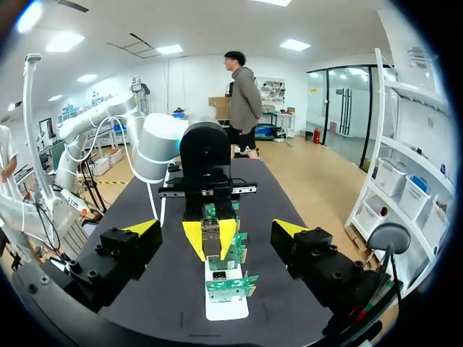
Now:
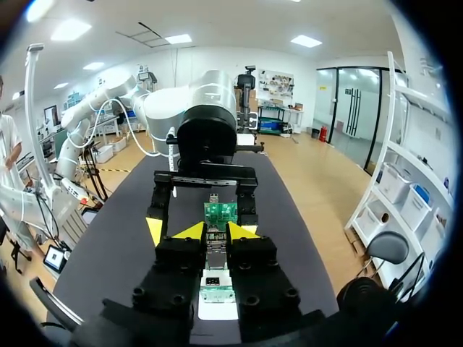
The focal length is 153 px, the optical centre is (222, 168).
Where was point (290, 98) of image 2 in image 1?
[282, 103]
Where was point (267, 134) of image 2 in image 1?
[261, 140]
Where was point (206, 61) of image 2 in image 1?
[198, 70]
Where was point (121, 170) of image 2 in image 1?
[119, 183]
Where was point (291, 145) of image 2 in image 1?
[286, 149]
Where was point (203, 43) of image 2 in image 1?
[194, 52]
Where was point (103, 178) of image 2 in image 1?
[101, 191]
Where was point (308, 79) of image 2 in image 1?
[299, 82]
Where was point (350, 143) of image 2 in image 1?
[344, 143]
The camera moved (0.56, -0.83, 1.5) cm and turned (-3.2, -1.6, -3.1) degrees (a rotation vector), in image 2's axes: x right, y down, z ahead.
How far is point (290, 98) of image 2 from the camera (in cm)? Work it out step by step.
Same point in image 1: (282, 103)
Lens distortion: too large to triangulate
Estimated depth ~ 380.5 cm
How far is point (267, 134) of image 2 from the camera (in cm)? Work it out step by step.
Same point in image 1: (261, 140)
Lens distortion: small
Without the rotation = (261, 140) rotated by (3.2, 1.6, 3.1) degrees = (268, 133)
Disparity in x = 268 - 267 = 1 px, too small to triangulate
Estimated depth ~ 375.2 cm
